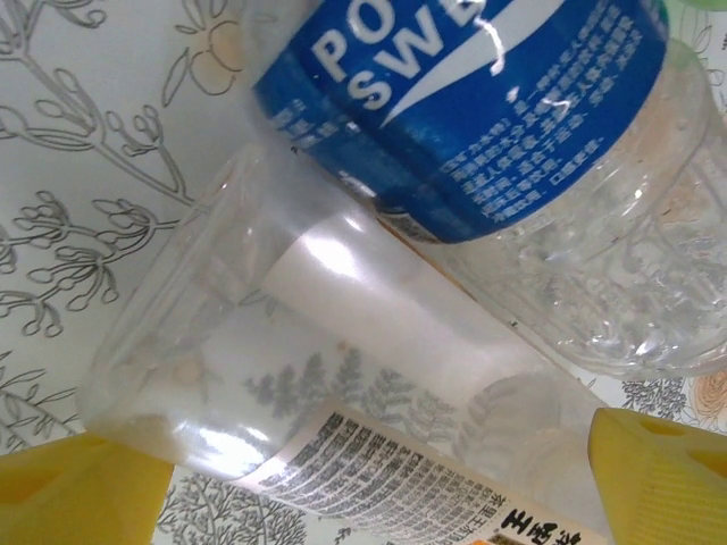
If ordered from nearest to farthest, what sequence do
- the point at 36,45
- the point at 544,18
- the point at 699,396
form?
the point at 544,18, the point at 36,45, the point at 699,396

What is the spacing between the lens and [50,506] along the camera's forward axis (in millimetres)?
60

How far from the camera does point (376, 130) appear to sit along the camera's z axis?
66 mm

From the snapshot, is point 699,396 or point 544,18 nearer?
point 544,18

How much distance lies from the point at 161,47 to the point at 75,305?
0.199 feet

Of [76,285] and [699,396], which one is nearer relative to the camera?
[76,285]

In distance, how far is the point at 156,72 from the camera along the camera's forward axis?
9.6 centimetres

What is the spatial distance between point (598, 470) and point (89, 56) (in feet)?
0.447

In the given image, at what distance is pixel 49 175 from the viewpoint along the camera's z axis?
0.092 metres

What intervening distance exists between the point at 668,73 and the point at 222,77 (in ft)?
0.291

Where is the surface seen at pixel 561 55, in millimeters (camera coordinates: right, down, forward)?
(27, -30, 60)

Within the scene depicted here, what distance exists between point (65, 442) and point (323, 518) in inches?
3.37

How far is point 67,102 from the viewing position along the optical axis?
91 millimetres

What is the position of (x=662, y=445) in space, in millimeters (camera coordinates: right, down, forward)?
(49, 29, 73)

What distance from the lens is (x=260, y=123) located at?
0.107 m

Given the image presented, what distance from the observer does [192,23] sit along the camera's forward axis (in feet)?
0.317

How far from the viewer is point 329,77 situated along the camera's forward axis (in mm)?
62
